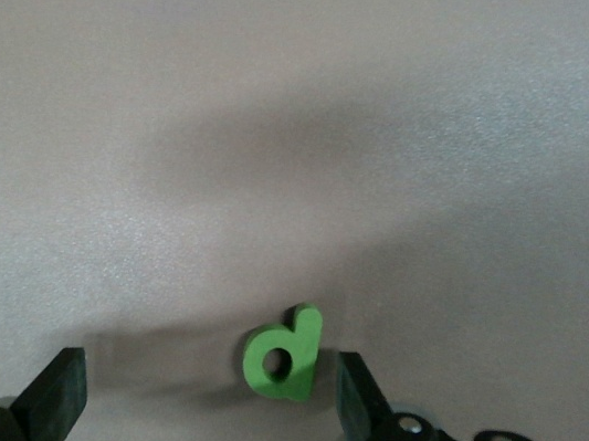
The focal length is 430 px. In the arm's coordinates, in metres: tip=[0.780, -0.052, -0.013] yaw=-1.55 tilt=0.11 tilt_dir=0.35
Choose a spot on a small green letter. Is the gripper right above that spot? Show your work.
Small green letter: pixel (297, 340)
Spot straight below the gripper: (211, 372)
Error right in the image ≈ 0.031 m
Error up in the image ≈ 0.017 m
Image right, in the arm's axes = (cos(yaw), sin(yaw)) = (cos(-1.55), sin(-1.55)) = (0.021, -1.000)
Image up, in the arm's axes = (-sin(yaw), cos(yaw)) = (1.000, 0.021)
Move = error right × image right + error up × image up = 0.031 × (0.021, -1.000) + 0.017 × (1.000, 0.021) = (0.018, -0.031) m
New position = tip + move = (0.780, -0.052) + (0.018, -0.031) = (0.798, -0.083) m
Length of the move = √(0.018² + (-0.031)²) = 0.036 m
Lined up (within 0.02 m)? 0.036 ≥ 0.02, so no
